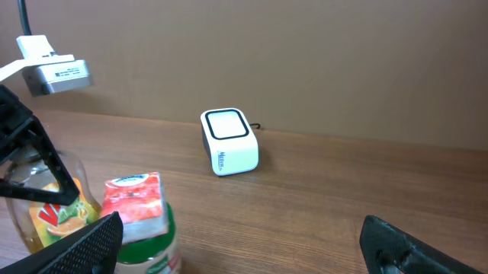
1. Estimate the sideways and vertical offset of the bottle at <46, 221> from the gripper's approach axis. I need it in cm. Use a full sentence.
The in-plane displacement from the gripper axis to the bottle at <46, 221> amounts to 17 cm to the left and 8 cm down.
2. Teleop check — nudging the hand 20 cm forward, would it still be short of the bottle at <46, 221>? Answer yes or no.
No.
